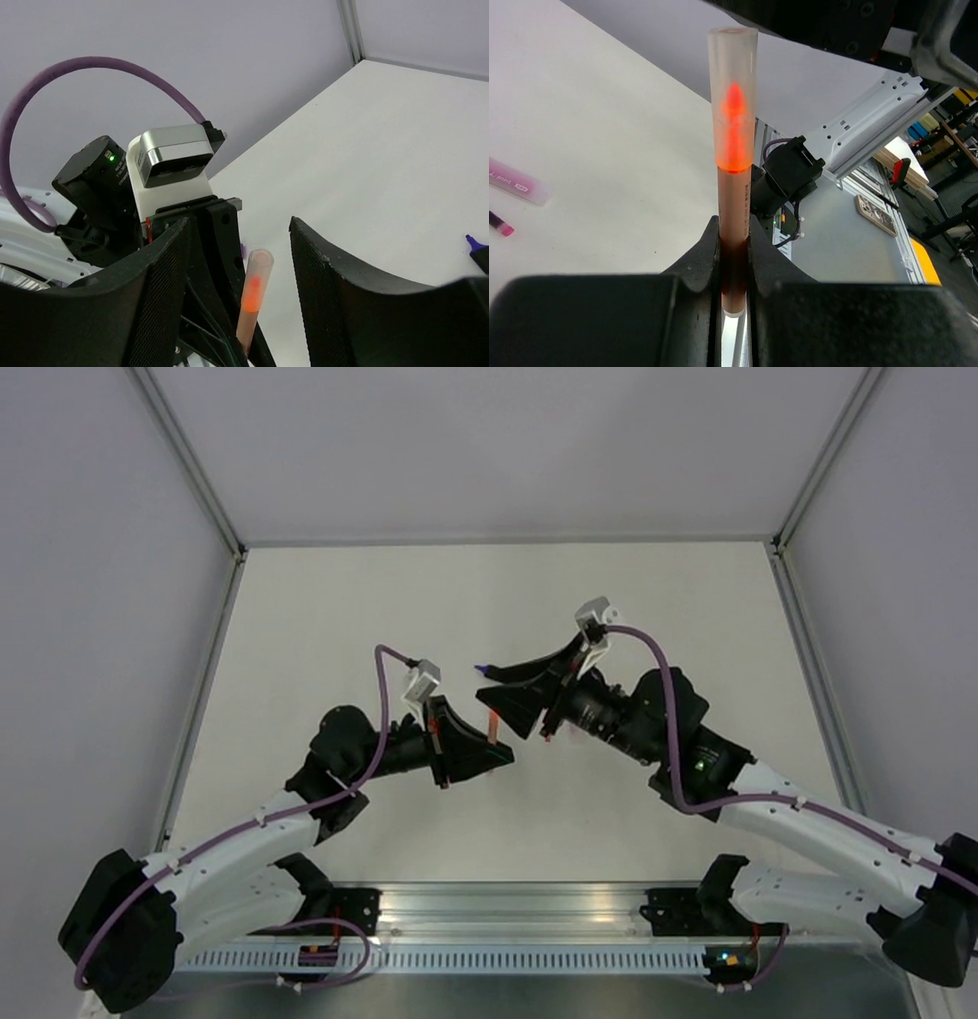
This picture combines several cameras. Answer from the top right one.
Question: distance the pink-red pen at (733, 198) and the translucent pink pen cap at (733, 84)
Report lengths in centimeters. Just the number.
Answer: 3.8

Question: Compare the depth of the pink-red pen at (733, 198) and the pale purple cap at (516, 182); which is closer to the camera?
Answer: pink-red pen

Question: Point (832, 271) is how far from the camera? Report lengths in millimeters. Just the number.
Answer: 576

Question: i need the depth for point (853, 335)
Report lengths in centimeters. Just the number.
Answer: 3.0

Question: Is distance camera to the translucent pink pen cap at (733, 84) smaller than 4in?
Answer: Yes.

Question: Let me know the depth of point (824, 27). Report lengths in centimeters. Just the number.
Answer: 13.0

